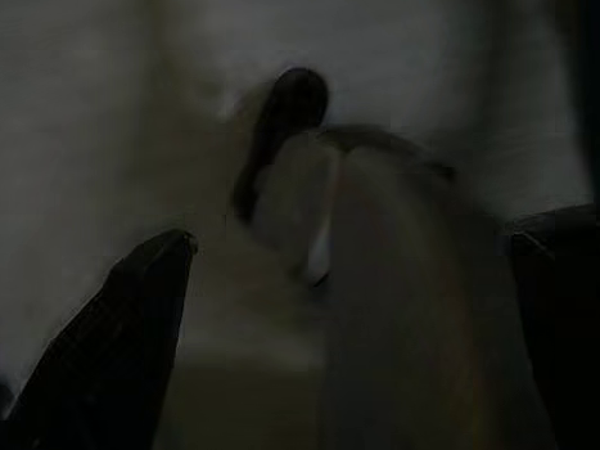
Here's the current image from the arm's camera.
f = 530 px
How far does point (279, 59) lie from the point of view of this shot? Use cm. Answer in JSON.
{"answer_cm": 56.6}
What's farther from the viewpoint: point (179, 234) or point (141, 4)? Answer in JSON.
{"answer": "point (141, 4)"}
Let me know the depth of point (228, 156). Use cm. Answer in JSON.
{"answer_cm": 60.9}
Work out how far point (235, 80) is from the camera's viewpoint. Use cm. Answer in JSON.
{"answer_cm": 57.1}
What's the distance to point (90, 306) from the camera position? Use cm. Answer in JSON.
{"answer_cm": 8.3}
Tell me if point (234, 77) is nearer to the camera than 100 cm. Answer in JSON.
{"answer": true}
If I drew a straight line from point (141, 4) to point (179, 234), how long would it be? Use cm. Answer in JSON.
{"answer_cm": 51.8}
